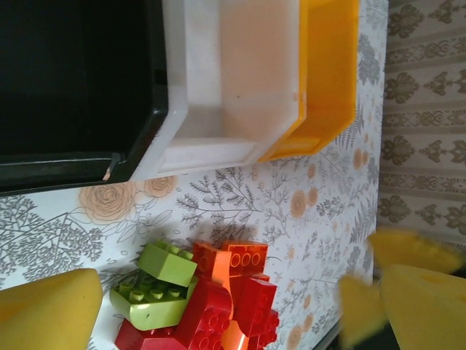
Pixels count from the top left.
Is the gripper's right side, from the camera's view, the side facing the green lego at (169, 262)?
no
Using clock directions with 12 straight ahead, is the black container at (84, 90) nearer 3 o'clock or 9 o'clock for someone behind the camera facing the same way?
9 o'clock
